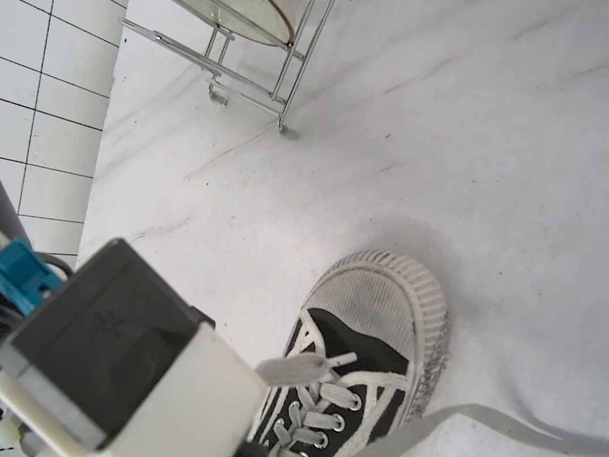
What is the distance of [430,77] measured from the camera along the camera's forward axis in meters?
0.278

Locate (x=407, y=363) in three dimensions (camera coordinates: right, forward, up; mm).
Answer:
(55, 223, -70)

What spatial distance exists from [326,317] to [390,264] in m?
0.054

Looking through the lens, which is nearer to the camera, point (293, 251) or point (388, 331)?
point (388, 331)

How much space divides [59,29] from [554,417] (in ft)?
2.356

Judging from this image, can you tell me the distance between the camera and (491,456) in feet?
0.749

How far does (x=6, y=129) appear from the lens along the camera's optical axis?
1.736 ft

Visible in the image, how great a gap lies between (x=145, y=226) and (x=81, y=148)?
10.02 inches

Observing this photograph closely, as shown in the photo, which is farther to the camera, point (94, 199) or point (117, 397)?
point (94, 199)

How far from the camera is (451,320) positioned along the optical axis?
0.819 feet

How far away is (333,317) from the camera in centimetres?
25.4

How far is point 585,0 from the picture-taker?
0.768 feet

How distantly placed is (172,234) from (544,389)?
0.366 m

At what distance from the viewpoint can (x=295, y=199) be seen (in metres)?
0.334

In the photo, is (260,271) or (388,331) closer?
(388,331)

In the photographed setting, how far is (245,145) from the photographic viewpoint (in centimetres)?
38.3

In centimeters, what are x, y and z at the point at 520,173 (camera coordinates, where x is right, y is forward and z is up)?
(11.7, 23.9, 2.7)
